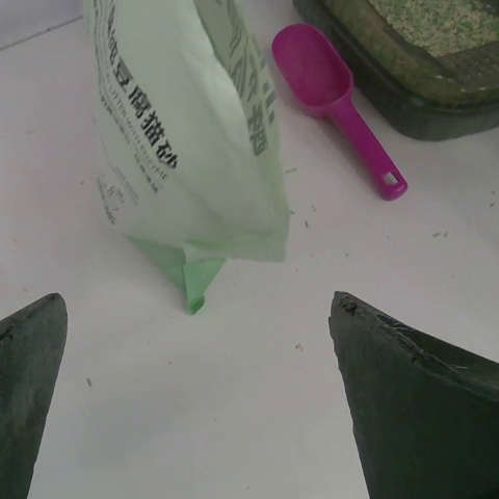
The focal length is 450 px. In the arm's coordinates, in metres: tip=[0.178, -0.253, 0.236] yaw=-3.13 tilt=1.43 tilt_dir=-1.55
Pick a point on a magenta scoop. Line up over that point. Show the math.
Magenta scoop: at (317, 75)
Spot straight below the gripper: (222, 427)
Gap right in the picture ≈ 0.112 m
Gap up in the picture ≈ 0.342 m
Picture right, in the arm's axes = (cos(yaw), sin(yaw)) = (cos(-3.13), sin(-3.13)) = (-1.000, -0.012)
Picture up, in the arm's axes = (-sin(yaw), cos(yaw)) = (0.012, -1.000)
Move = gap right · picture right + gap up · picture up = 0.112 · (-1.000, -0.012) + 0.342 · (0.012, -1.000) = (-0.108, -0.343) m
Target = tip + move = (0.178, -0.253) + (-0.108, -0.343) = (0.070, -0.596) m
Length of the move = √((-0.108)² + (-0.343)²) = 0.360 m
Lined up before moving (within 0.02 m)? 0.360 ≥ 0.02, so no
